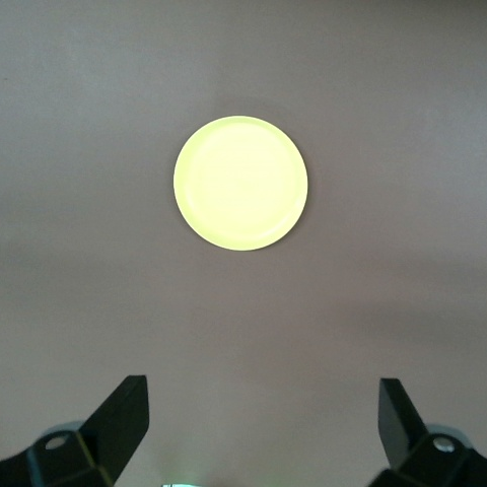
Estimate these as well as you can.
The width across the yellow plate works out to 186 millimetres.
